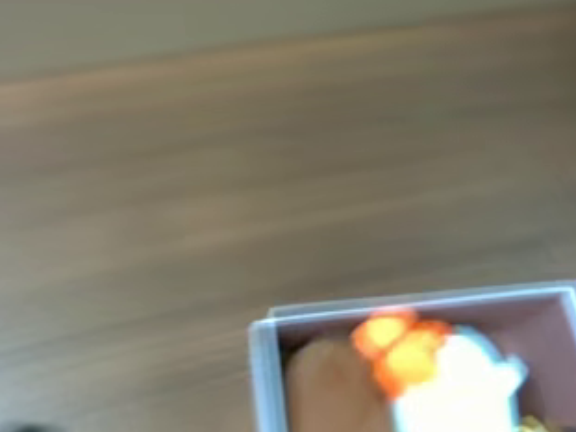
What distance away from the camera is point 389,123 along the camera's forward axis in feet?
1.674

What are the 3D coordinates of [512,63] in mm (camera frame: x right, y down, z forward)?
(206, -139, 552)

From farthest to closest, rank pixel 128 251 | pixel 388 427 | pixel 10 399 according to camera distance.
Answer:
pixel 128 251
pixel 10 399
pixel 388 427

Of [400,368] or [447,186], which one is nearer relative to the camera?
[400,368]

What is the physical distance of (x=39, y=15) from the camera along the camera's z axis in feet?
1.490

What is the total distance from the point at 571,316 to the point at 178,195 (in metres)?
0.286

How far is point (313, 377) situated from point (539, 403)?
0.513ft

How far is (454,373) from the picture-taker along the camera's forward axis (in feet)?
1.109

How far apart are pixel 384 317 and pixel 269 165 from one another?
0.185 m

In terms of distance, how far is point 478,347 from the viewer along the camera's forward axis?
35.2 centimetres

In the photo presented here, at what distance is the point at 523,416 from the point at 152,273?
272 mm

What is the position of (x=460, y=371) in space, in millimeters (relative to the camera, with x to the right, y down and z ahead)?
(99, 89, 339)

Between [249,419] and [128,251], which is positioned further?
[128,251]

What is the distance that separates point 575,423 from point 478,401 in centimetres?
6.3

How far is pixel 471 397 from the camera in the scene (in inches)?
13.18

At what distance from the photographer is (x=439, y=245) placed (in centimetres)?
46.0

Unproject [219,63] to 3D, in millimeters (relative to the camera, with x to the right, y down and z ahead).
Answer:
(-58, -130, 525)

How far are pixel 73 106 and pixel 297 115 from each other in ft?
0.597

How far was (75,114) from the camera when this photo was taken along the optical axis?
49.1cm

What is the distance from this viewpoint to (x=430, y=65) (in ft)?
1.778

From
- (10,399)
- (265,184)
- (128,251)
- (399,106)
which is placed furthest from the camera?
(399,106)

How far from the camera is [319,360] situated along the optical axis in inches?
13.02
